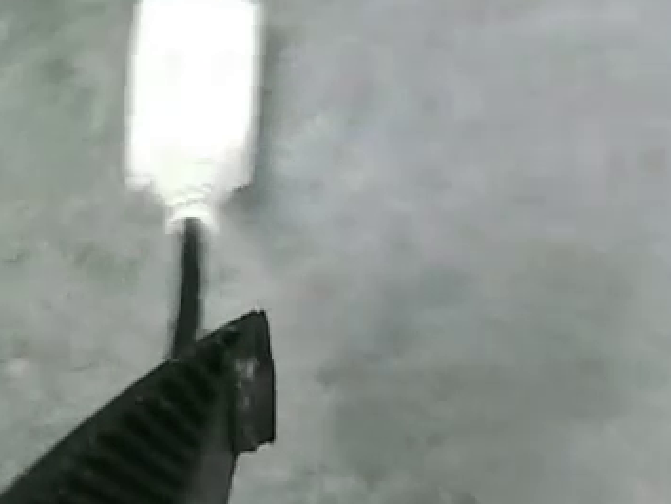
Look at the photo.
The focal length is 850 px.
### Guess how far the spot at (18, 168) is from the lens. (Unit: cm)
Roughly 23.3 centimeters.

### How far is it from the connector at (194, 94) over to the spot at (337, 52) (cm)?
Roughly 4.4 centimeters.

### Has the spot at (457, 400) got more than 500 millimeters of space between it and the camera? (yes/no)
No.

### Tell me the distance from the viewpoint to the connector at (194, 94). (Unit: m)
Roughly 0.213 meters.

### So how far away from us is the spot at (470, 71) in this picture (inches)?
Roughly 9.5 inches.

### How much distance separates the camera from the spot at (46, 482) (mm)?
Roughly 93 millimeters.

